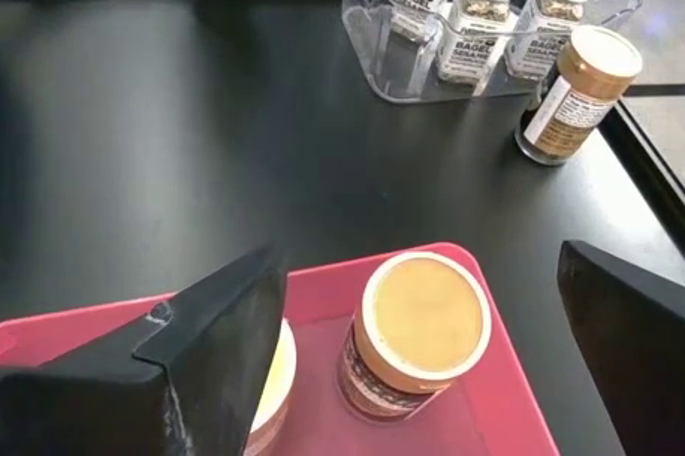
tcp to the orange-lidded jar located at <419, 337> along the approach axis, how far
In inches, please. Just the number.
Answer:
2.9
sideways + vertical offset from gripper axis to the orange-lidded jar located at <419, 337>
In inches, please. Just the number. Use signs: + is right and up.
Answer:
[0.1, -3.1]
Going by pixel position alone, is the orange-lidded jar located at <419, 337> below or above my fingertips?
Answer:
below
